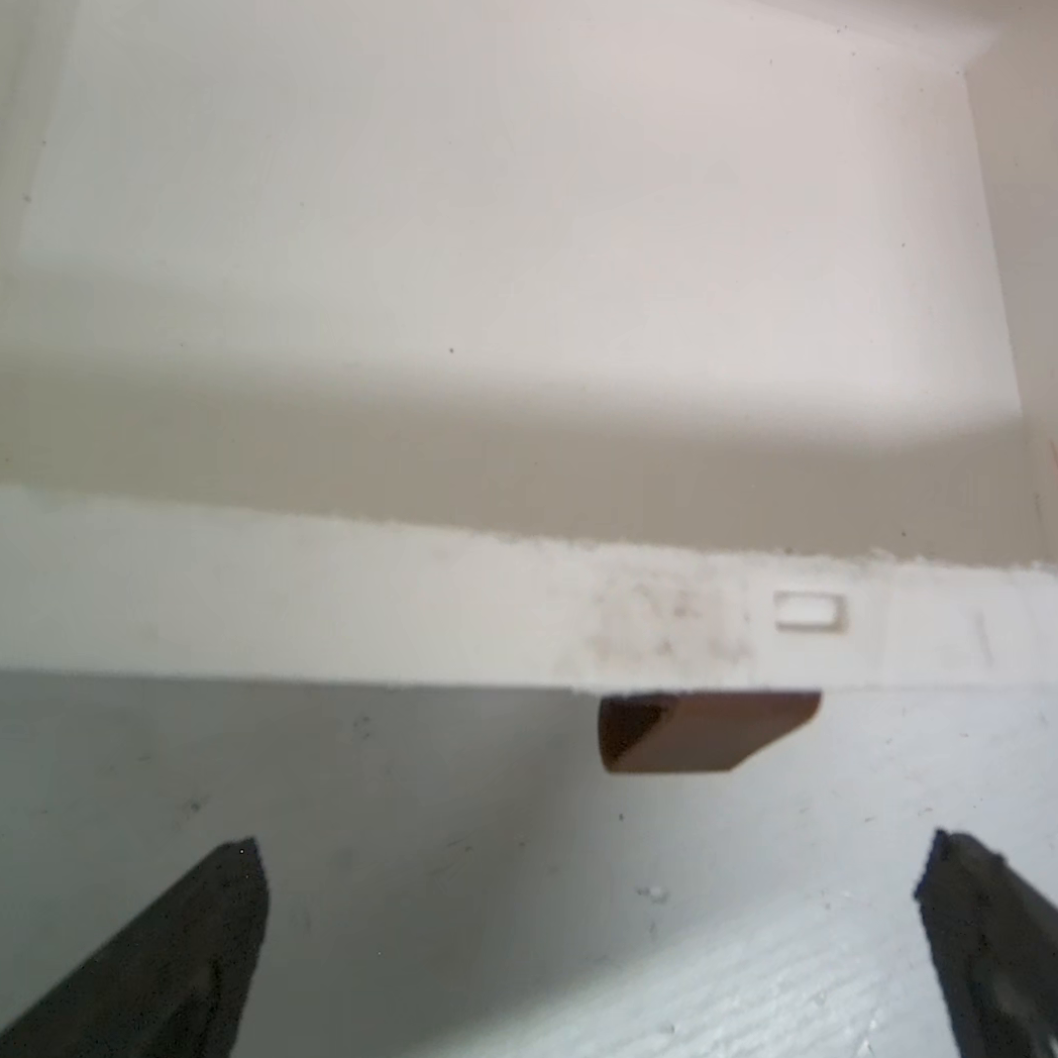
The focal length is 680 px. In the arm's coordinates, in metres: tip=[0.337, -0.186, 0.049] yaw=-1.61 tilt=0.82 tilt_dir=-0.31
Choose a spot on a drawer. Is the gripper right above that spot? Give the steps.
Drawer: pixel (795, 617)
Spot straight below the gripper: (546, 834)
Gap right in the image ≈ 0.011 m
Gap up in the image ≈ 0.028 m
Image right, in the arm's axes = (cos(yaw), sin(yaw)) = (cos(-1.61), sin(-1.61)) = (-0.039, -0.999)
Image up, in the arm's axes = (-sin(yaw), cos(yaw)) = (0.999, -0.039)
Move = gap right × image right + gap up × image up = 0.011 × (-0.039, -0.999) + 0.028 × (0.999, -0.039) = (0.028, -0.012) m
New position = tip + move = (0.337, -0.186) + (0.028, -0.012) = (0.365, -0.198) m
Distance to move = √(0.028² + (-0.012)²) = 0.030 m
Lined up (within 0.02 m)? 0.030 ≥ 0.02, so no
